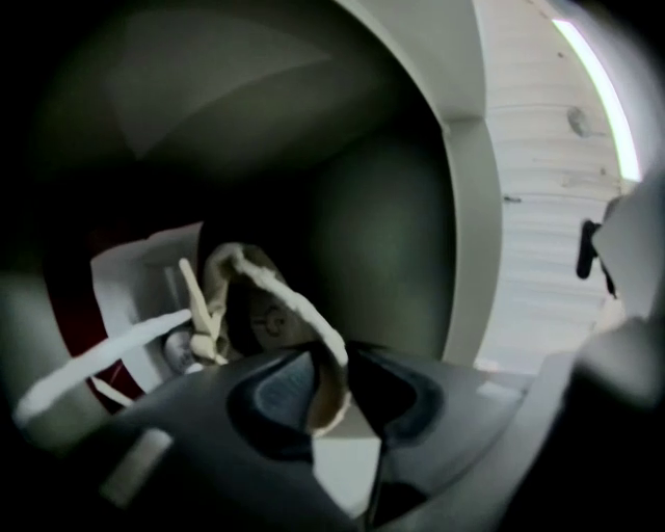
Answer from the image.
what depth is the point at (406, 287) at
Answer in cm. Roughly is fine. The point at (406, 287) sits about 10 cm away.
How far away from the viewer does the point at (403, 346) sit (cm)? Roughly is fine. Close to 11 cm.
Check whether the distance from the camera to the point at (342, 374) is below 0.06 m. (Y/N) N
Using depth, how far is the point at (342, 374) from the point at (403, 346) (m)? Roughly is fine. approx 0.06 m
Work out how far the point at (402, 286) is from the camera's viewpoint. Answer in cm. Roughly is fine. It's 10 cm away.
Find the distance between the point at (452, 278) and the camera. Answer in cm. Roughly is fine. It's 7 cm away.
